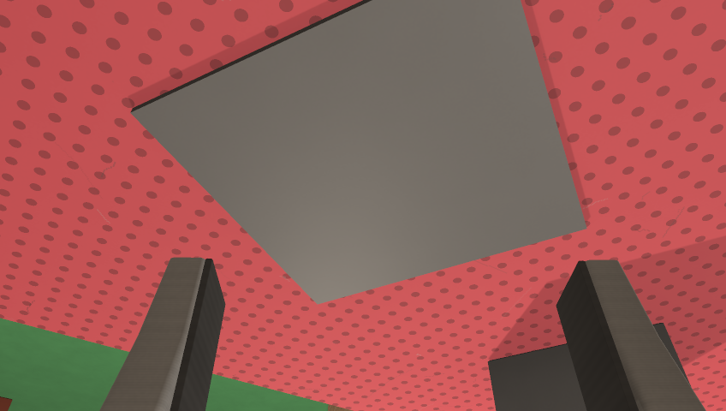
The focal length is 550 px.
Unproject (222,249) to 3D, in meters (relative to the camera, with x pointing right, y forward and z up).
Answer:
(-0.053, 0.205, -0.016)

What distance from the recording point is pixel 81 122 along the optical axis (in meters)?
0.162

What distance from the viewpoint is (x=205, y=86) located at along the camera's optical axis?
0.150m

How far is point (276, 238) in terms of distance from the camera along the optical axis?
0.197 m

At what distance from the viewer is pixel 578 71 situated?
5.88 inches

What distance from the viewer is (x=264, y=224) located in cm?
19.1

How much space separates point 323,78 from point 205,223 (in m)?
0.076

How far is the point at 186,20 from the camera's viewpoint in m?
0.139

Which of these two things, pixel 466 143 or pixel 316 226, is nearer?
pixel 466 143

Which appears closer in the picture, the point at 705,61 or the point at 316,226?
the point at 705,61

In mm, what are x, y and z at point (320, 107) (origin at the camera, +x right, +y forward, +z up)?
(-12, 155, 28)

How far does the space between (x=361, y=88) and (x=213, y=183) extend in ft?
0.197

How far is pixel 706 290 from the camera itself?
224mm

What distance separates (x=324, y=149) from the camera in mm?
167

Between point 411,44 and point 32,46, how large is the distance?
0.325 feet

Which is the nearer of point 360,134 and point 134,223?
point 360,134

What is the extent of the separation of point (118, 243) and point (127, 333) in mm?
66
